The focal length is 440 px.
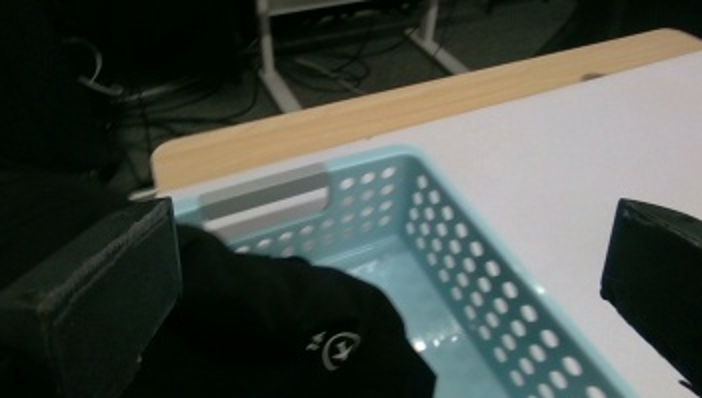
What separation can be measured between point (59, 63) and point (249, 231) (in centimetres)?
107.0

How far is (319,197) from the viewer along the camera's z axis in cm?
28.8

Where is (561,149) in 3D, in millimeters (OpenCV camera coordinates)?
(213, -51, 438)

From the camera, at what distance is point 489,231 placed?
24.6cm

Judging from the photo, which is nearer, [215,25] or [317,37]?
[215,25]

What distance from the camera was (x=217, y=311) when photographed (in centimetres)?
18.5

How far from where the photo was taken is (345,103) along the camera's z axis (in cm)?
51.2

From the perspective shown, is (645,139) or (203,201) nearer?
(203,201)

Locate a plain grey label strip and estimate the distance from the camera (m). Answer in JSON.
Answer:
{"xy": [263, 193], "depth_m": 0.260}

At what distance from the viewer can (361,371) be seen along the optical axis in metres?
0.253

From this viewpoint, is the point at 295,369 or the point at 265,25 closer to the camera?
the point at 295,369

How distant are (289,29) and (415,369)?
2.058 metres

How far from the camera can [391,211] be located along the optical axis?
1.065 ft

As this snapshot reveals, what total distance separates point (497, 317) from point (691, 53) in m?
0.625

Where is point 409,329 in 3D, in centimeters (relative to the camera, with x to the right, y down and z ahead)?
(3.9, 8.7, 29.3)

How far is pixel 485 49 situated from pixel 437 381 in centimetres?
202.0

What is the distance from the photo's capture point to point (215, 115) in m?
1.604

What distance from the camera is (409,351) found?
0.271 meters

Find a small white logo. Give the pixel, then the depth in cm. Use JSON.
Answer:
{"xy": [339, 351], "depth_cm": 24.8}
